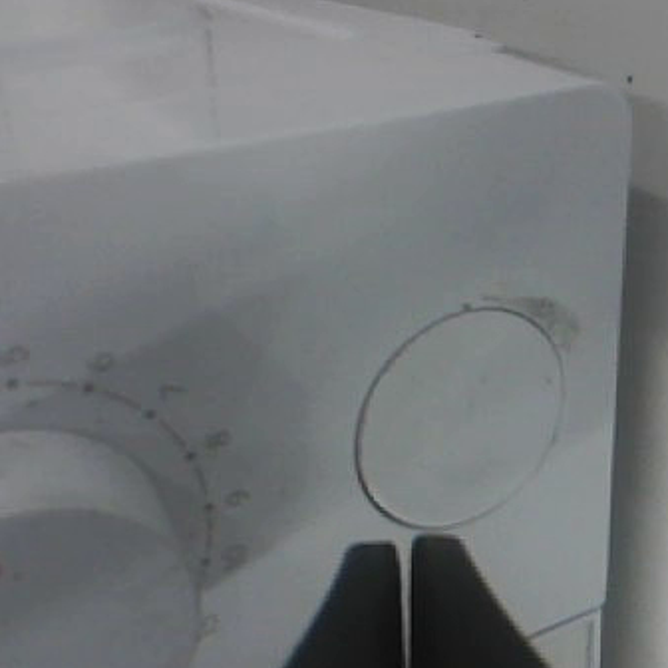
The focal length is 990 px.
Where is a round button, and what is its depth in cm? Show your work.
Pixel: (460, 418)
Endpoints: (379, 501), (543, 337)
Span in pixels = √((543 - 379)² + (501 - 337)²) = 232 px
Real span ≈ 3.4 cm
Depth = focal length · real span / span in pixels = 990 · 3.4 / 232 = 14.5 cm
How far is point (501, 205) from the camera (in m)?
0.133
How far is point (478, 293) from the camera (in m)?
0.136
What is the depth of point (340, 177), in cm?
12.1
